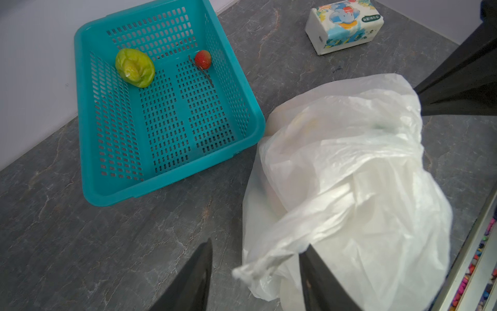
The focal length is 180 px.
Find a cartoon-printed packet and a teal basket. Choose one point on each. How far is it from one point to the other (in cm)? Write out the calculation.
Cartoon-printed packet: at (344, 24), depth ≈ 38.1 cm
Teal basket: at (156, 133), depth ≈ 37.4 cm
Offset across the image ≈ 46.4 cm
Depth offset = 38.1 − 37.4 = 0.7 cm
Total distance = √(offset across the image² + depth offset²) = √(46.4² + 0.7²) = 46.4 cm
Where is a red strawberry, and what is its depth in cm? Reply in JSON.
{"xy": [202, 57], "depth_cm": 39.6}
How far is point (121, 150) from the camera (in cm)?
30.9
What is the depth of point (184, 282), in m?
0.065
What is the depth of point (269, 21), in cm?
47.9
